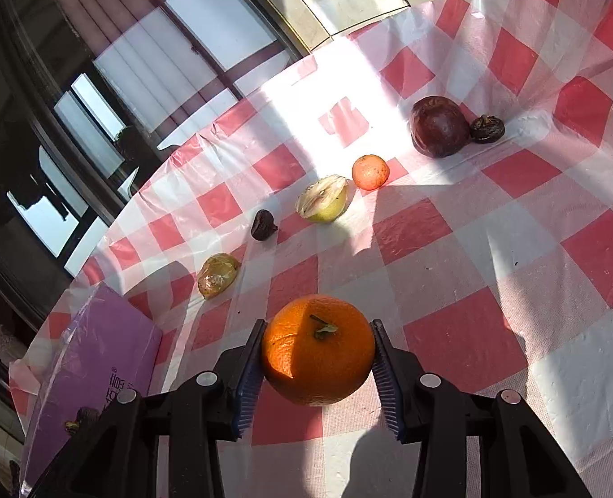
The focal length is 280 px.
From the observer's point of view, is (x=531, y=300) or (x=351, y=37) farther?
(x=351, y=37)

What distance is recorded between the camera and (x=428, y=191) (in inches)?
8.85

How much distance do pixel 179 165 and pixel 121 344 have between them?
0.849 feet

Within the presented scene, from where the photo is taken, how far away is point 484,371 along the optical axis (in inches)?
4.00

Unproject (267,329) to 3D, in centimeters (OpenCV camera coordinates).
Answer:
(-1.5, 3.1, 10.2)

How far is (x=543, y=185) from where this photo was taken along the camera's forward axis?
146 millimetres

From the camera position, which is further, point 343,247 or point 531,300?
point 343,247

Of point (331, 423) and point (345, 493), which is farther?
point (331, 423)

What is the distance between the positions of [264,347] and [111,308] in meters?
0.305

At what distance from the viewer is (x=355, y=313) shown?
0.100 metres

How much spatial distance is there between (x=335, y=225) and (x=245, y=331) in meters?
0.135

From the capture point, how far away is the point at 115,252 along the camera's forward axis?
1.412ft

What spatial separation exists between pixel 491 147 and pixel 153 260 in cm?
51.5

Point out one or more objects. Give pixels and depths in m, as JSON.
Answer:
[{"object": "wrapped fruit", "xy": [219, 276], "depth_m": 0.316}, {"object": "large dark-red fruit", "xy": [439, 126], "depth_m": 0.222}]

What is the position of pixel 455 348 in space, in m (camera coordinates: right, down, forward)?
(0.076, 0.051, 0.120)

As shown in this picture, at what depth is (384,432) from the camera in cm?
11.0

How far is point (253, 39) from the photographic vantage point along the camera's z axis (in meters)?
1.655

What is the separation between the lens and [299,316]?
9.6 cm
